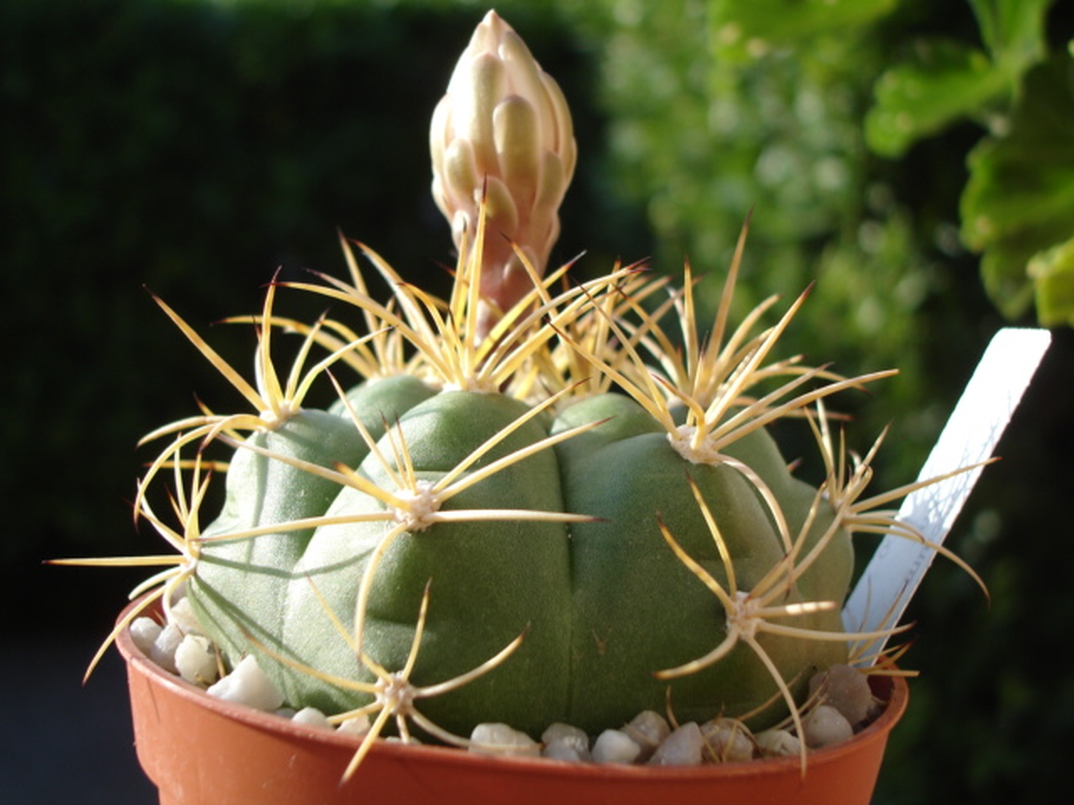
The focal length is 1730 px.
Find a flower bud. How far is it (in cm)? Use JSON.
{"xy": [504, 160], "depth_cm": 20.7}
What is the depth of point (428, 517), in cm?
17.1
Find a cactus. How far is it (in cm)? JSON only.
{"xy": [517, 475], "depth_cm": 18.0}
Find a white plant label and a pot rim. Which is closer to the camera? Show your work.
White plant label: at (950, 492), depth ≈ 20.2 cm
Pot rim: at (445, 753), depth ≈ 16.4 cm
Compare the depths: 16.4 < 20.2
Closer to the camera: pot rim
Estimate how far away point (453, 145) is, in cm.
20.8
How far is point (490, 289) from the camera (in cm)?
21.5
